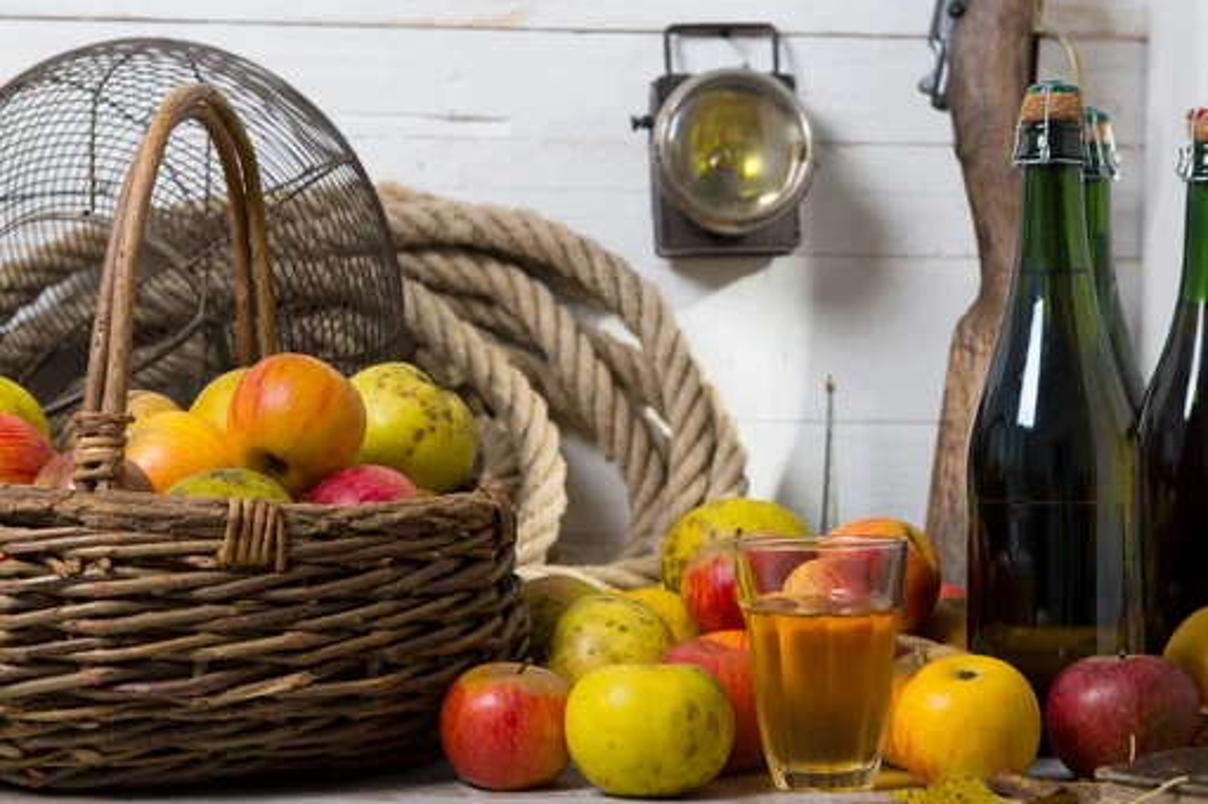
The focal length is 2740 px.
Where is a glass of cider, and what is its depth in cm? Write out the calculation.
Position in the image: (821, 651)
Edges: (819, 537), (826, 788)
Span in the image = √((826 - 819)² + (788 - 537)²) = 251 px
True span ≈ 11.8 cm
Distance = focal length · true span / span in the image = 2740 · 11.8 / 251 = 128.8 cm
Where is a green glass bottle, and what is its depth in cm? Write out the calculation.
Position in the image: (1053, 433)
Edges: (1043, 698), (1053, 83)
Span in the image = √((1053 - 1043)² + (698 - 83)²) = 615 px
True span ≈ 31.3 cm
Distance = focal length · true span / span in the image = 2740 · 31.3 / 615 = 139.5 cm
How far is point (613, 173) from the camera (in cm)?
188.3
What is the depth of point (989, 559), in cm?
139.8
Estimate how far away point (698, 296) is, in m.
1.890
